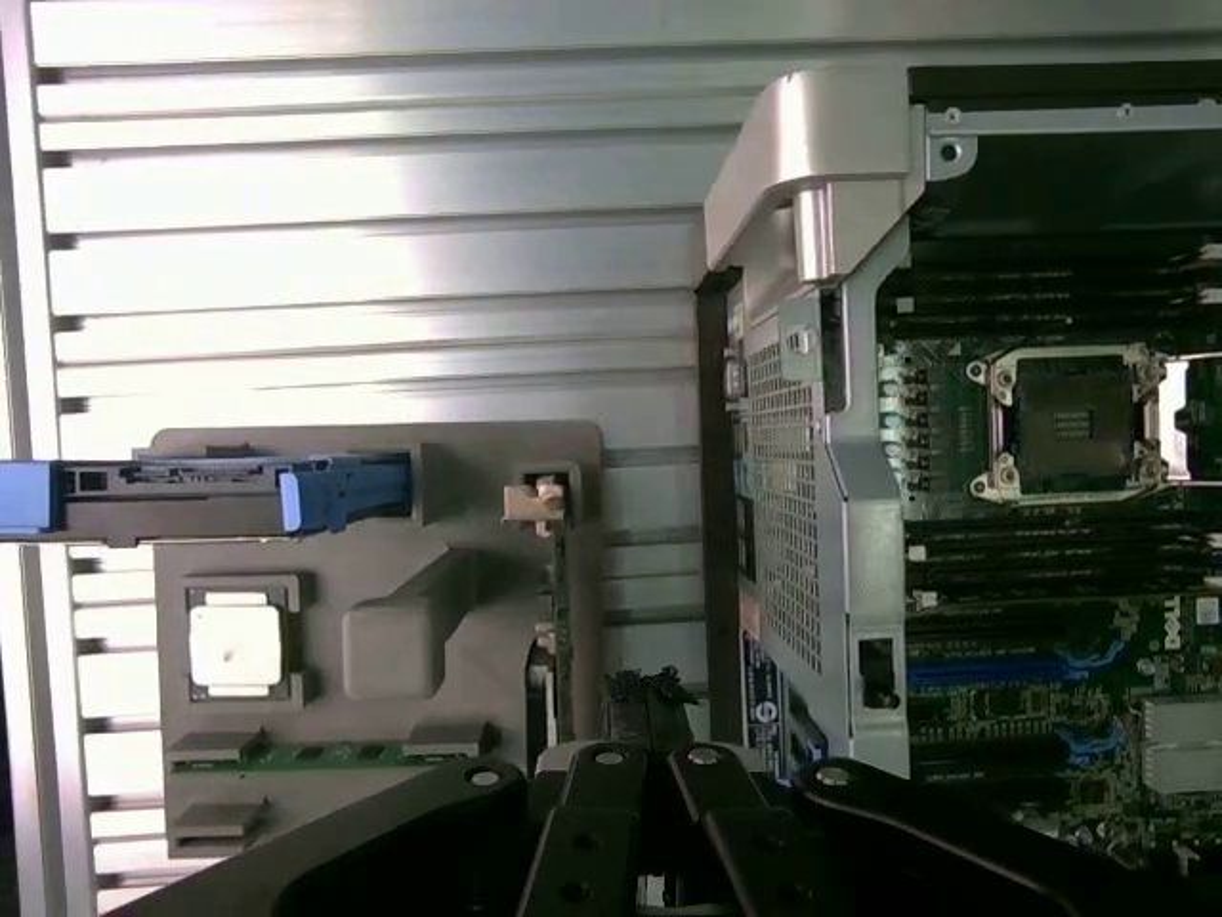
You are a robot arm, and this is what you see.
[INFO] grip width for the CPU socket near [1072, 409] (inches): 3.2
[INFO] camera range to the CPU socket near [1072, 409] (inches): 14.1
